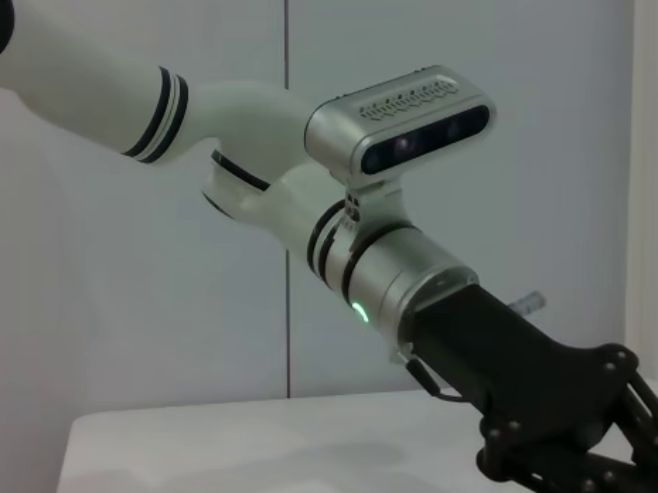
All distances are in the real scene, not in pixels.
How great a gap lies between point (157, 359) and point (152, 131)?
34.7cm

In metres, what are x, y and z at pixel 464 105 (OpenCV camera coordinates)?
(0.072, -0.075, 0.456)

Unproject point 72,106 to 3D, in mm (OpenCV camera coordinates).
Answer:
(-134, -73, 448)

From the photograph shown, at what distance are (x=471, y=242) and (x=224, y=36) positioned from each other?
1.011ft

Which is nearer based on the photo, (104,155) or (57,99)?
(57,99)

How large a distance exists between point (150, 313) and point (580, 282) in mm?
430

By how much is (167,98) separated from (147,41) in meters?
0.280

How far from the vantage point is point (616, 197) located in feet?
2.858

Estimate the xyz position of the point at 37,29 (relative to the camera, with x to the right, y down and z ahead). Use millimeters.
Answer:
(-144, -107, 422)

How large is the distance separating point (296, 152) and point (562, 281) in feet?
1.452

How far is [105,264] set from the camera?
29.57 inches

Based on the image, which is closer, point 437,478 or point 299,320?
point 437,478

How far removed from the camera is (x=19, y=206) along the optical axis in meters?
0.726

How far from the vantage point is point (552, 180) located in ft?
2.790

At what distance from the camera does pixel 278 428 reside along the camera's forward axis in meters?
0.723

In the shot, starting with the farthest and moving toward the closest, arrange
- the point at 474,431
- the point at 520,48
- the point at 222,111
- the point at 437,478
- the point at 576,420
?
the point at 520,48 > the point at 474,431 > the point at 437,478 > the point at 222,111 > the point at 576,420

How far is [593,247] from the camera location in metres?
0.874

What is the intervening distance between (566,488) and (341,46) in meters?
0.502

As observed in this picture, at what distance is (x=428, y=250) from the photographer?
0.466m

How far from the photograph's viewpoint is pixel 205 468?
0.638m

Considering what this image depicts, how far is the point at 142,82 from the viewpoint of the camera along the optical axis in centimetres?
46.5

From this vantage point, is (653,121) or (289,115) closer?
(289,115)

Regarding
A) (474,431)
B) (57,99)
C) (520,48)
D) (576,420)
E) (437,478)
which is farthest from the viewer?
(520,48)
